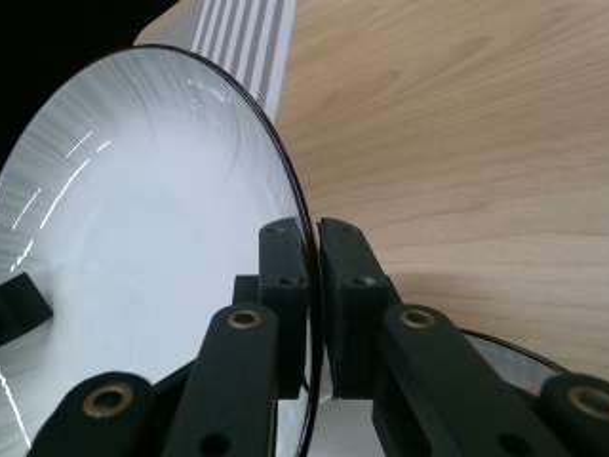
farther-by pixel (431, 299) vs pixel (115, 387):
139 millimeters
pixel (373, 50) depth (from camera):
272 millimeters
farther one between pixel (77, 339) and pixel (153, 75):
pixel (77, 339)
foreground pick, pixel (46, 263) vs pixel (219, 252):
pixel (219, 252)
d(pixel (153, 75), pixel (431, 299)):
151 millimeters
